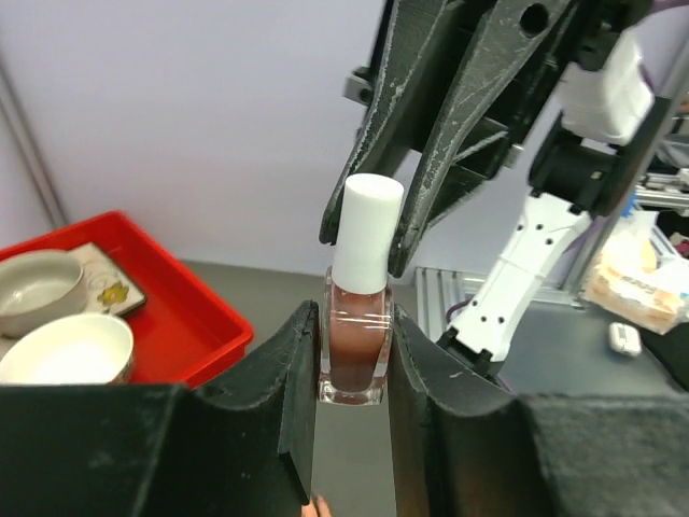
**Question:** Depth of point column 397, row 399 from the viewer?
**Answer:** 98 millimetres.

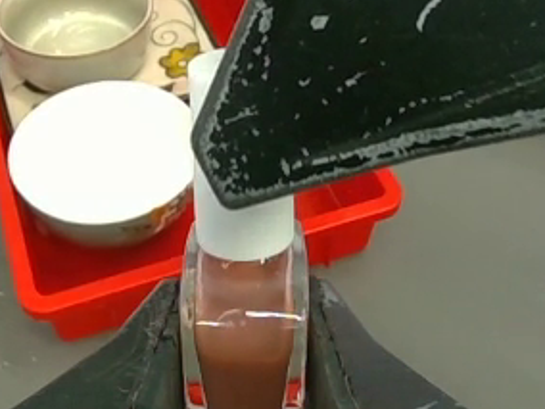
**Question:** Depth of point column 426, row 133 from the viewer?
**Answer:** 92 millimetres.

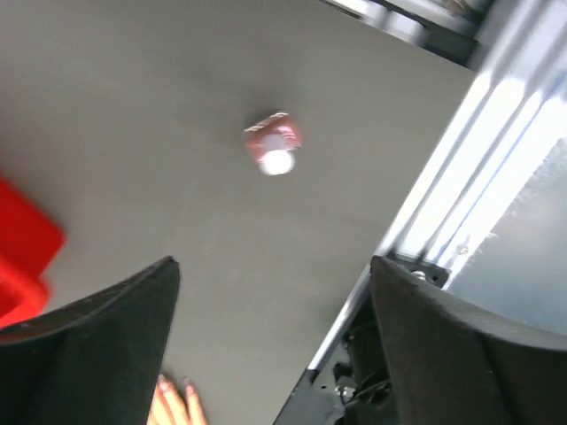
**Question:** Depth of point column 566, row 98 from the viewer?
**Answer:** 263 millimetres.

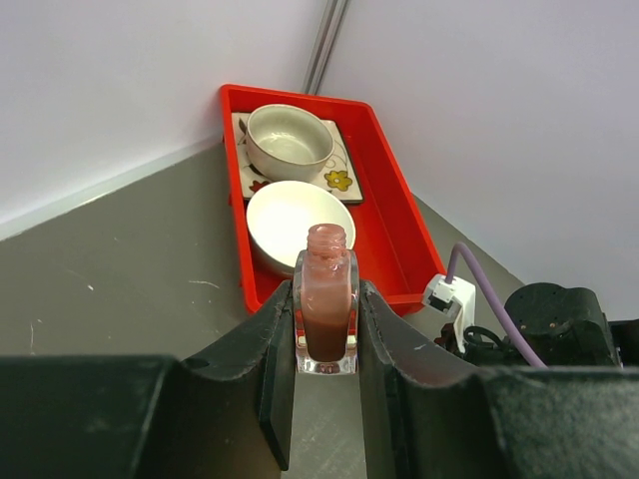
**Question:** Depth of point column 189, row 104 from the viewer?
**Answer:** 631 millimetres.

